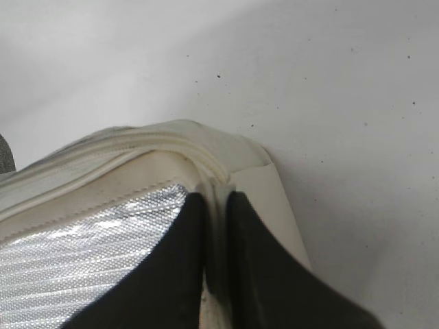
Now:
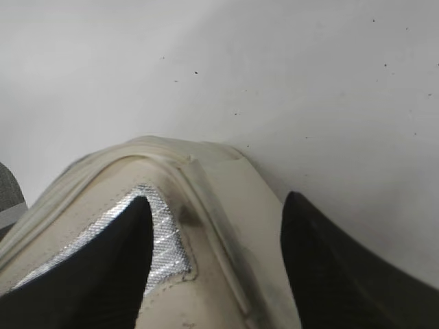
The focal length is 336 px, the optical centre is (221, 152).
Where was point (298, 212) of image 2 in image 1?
on the gripper
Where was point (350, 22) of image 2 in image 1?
[382, 49]
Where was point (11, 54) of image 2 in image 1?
[17, 18]
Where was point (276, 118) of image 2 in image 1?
[289, 134]
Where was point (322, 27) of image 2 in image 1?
[352, 49]
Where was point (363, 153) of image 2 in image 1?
[372, 184]
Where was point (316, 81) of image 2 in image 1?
[336, 102]
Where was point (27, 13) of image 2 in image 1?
out of view
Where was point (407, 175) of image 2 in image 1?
[414, 214]
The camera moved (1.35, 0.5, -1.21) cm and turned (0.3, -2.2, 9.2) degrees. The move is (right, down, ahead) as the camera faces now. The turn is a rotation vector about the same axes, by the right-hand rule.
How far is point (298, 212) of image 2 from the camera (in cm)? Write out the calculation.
Same point in image 1: it moves with the camera, so can't triangulate
Depth by eye ≈ 10.2 cm
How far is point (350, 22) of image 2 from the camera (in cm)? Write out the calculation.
Same point in image 1: (382, 49)
Lens distortion: small
Without the rotation = (382, 49) rotated by (-0.3, 2.2, -9.2) degrees = (379, 23)
Disparity in x = 379 - 350 = 29 px
Pixels from centre = 379 - 221 = 158 px
Depth = (focal length · move right - pixels from centre · move ahead) / disparity = (336 · 1.35 - 158 · (-1.21)) / 29 = (453.6 - (-191.18)) / 29 = 644.78 / 29 = 22.2 cm
